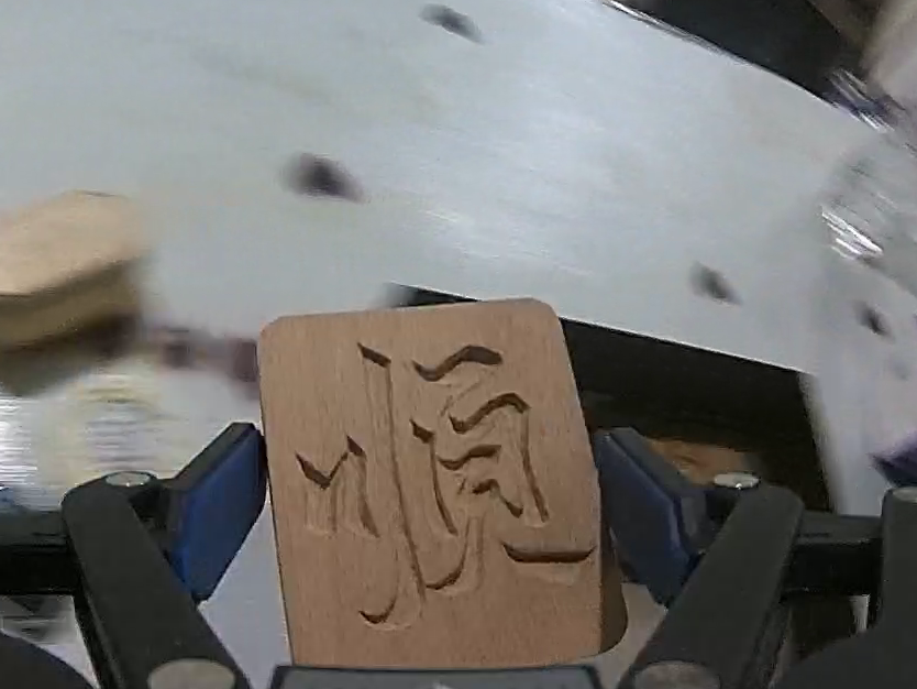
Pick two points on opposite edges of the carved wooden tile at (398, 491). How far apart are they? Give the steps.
Physical size ≈ 5.4 cm
Edge pixels: (273, 501), (595, 477)
Size in pixels = sqrt((595 - 273)^2 + (501 - 477)^2) = 323 px
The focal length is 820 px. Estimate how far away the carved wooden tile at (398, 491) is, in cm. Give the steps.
Depth = focal length * physical size / size in pixels = 820 * 5.4 / 323 = 13.7 cm
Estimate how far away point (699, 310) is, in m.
0.44
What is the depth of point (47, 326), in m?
0.26
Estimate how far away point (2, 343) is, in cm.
25.8
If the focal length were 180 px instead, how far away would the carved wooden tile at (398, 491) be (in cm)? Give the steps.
Depth = focal length * physical size / size in pixels = 180 * 5.4 / 323 = 3.0 cm
